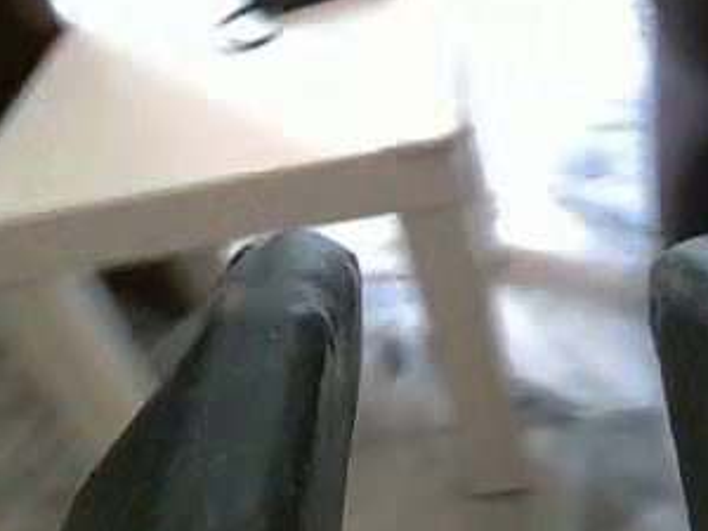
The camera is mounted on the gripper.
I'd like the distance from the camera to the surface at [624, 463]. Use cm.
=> 79.8 cm
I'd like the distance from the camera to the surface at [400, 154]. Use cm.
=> 55.4 cm
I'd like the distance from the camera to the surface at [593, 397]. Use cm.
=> 84.4 cm
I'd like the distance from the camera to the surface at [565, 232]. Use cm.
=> 98.9 cm
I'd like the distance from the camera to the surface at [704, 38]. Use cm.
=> 23.3 cm
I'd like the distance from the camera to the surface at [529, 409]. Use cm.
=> 85.4 cm
